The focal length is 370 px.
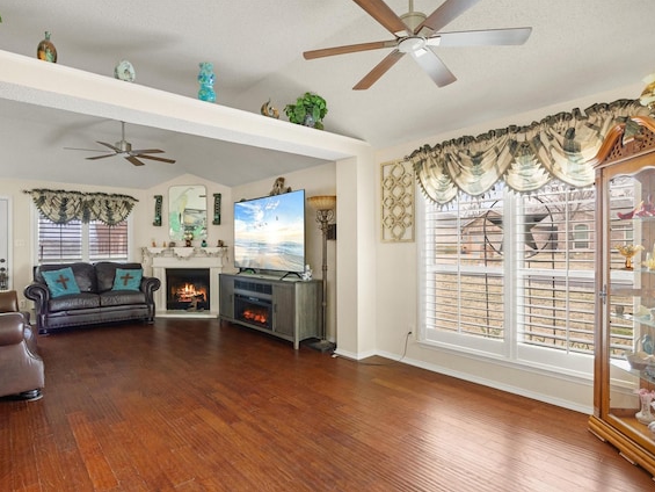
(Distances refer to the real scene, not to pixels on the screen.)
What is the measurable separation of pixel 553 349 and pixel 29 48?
197 inches

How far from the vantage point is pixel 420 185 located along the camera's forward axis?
12.7 feet

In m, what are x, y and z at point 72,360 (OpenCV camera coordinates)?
(-2.90, 1.30, 4.12)

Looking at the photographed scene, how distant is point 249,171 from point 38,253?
3.89 metres

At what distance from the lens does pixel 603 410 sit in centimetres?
257

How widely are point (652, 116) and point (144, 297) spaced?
21.1 ft

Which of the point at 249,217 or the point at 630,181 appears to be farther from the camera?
the point at 249,217

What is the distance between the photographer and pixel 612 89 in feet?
9.08

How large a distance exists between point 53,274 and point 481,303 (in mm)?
6021

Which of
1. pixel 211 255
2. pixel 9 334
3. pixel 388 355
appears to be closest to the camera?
pixel 9 334

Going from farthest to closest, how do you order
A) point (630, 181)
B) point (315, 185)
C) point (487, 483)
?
point (315, 185) > point (630, 181) > point (487, 483)

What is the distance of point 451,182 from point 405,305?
142 centimetres

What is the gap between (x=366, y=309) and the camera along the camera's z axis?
4.38 m

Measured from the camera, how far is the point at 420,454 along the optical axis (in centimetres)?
235

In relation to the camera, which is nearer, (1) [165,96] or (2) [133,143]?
(1) [165,96]

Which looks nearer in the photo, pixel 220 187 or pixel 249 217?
pixel 249 217

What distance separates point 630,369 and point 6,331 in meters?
4.54

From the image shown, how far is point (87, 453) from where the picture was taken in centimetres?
229

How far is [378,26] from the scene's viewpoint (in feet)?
9.20

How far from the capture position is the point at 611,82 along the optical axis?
2.73 m

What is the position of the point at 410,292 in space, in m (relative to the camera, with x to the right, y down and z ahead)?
(0.91, 0.51, 4.08)

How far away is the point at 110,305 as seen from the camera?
18.8 feet

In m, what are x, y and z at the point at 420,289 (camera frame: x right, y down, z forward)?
(0.98, 0.46, 3.96)
